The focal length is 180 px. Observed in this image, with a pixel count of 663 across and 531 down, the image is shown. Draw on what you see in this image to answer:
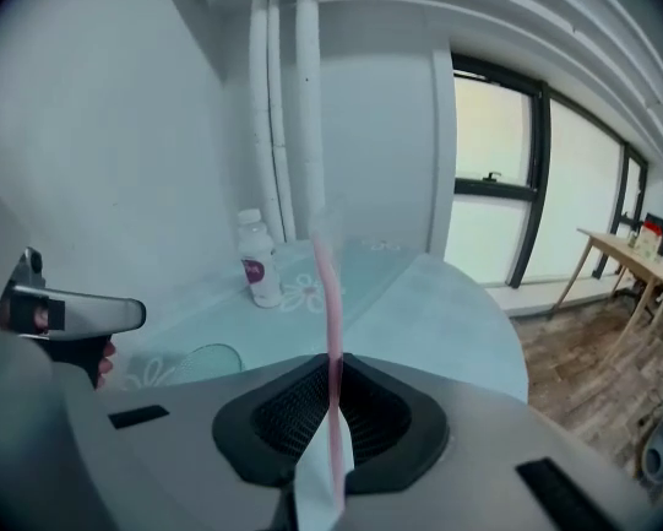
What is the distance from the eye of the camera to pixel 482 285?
1301 mm

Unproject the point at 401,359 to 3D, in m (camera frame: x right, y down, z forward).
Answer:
(0.100, 0.136, 0.241)

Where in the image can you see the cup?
(205, 362)

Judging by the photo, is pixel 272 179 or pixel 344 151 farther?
pixel 344 151

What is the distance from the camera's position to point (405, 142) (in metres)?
0.715

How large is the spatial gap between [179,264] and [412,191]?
104.4cm

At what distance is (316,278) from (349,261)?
0.123 meters

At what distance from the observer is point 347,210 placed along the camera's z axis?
0.886 meters

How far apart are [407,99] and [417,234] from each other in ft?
2.143

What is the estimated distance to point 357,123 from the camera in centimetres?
69.8

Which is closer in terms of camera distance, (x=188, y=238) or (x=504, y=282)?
(x=188, y=238)

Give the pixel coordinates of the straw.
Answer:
(327, 302)

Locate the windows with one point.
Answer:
(581, 196)

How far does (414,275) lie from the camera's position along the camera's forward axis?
441mm

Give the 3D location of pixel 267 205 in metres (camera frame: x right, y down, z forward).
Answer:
(-0.256, -0.241, 0.705)

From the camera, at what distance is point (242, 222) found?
0.987 feet

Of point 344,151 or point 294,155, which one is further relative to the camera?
point 344,151

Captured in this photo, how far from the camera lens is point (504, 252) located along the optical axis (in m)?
1.148

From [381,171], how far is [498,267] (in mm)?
1299

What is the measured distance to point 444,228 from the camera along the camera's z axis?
2.825 feet
